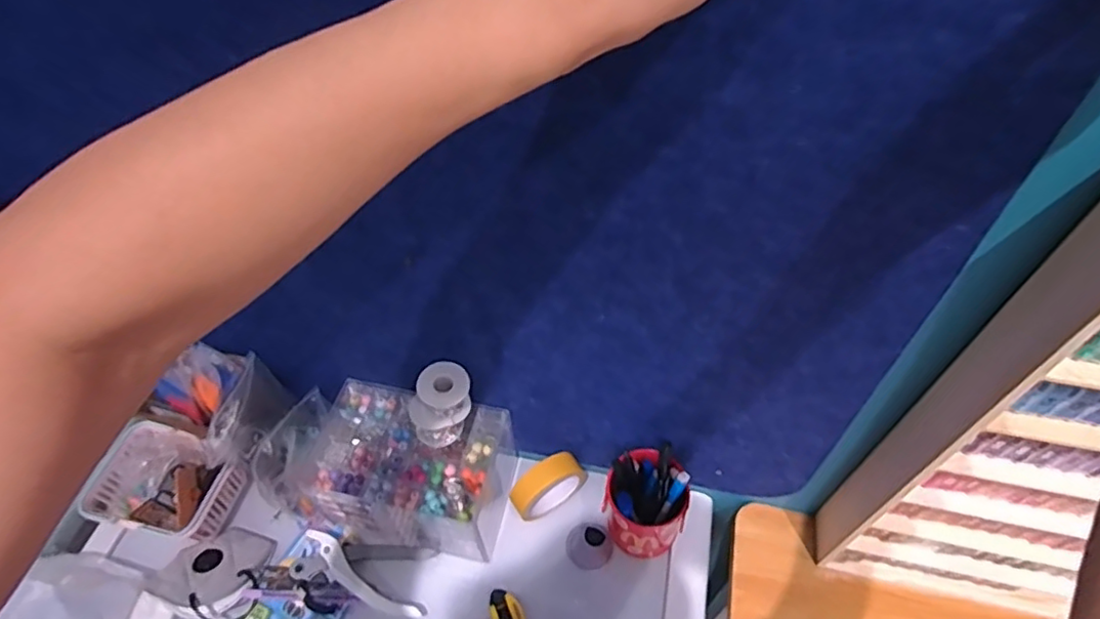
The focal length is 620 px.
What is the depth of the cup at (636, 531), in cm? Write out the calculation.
Edges: (645, 447), (645, 559)
Physical size ≈ 13.4 cm
Size in pixels = 559 - 447 = 112 px
Distance = focal length · physical size / size in pixels = 620 · 13.4 / 112 = 74.2 cm
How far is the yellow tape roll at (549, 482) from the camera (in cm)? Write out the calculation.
Edges: (513, 507), (578, 462)
Physical size ≈ 10.0 cm
Size in pixels = √((578 - 513)² + (507 - 462)²) = 79 px
Distance = focal length · physical size / size in pixels = 620 · 10.0 / 79 = 78.5 cm
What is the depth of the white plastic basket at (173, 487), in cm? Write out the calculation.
Edges: (100, 466), (233, 512)
Physical size ≈ 17.7 cm
Size in pixels = √((233 - 100)² + (512 - 466)²) = 141 px
Distance = focal length · physical size / size in pixels = 620 · 17.7 / 141 = 77.8 cm
